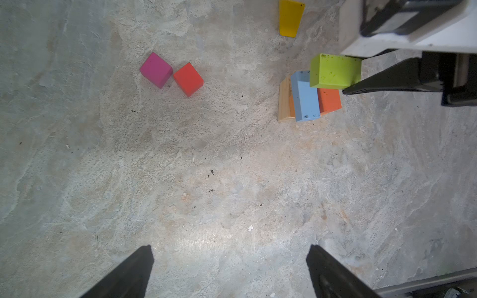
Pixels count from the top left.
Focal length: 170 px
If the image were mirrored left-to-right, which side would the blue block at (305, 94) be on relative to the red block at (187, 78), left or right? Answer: left
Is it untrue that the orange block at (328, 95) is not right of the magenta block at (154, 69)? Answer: yes
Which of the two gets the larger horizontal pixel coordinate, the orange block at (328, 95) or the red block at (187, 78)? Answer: the orange block
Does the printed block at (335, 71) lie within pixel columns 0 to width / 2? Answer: no
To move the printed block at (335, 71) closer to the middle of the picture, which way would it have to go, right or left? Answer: left
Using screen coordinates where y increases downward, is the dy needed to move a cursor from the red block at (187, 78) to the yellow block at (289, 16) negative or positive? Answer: negative
